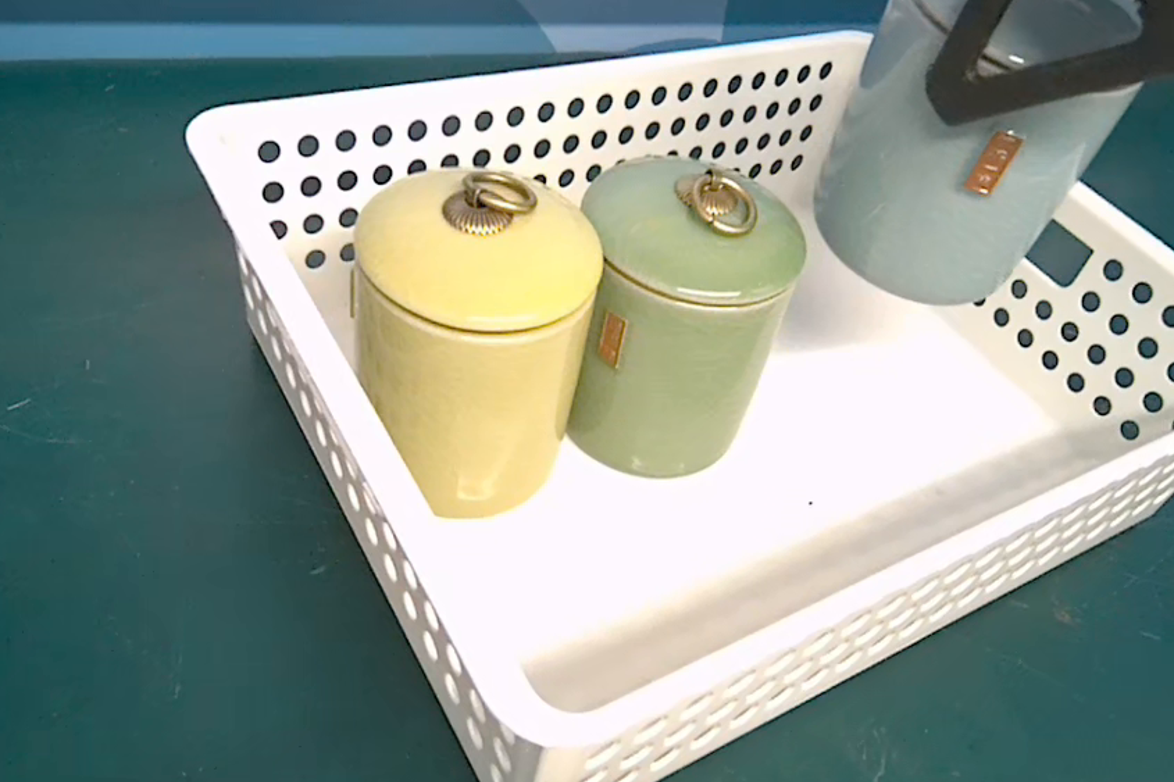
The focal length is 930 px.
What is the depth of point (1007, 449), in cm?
39.6
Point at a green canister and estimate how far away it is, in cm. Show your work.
Pixel: (674, 336)
Edge pixels: (679, 476), (699, 160)
Span in the image = √((699 - 679)² + (476 - 160)²) = 317 px
Real span ≈ 10.6 cm
Depth = focal length × real span / span in the image = 930 × 10.6 / 317 = 31.1 cm
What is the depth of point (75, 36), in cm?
47.6
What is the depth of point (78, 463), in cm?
31.6
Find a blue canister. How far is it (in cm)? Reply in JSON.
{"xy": [938, 195], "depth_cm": 29.4}
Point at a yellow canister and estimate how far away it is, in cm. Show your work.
Pixel: (478, 336)
Edge pixels: (467, 519), (481, 170)
Span in the image = √((481 - 467)² + (519 - 170)²) = 349 px
Real span ≈ 10.8 cm
Depth = focal length × real span / span in the image = 930 × 10.8 / 349 = 28.8 cm
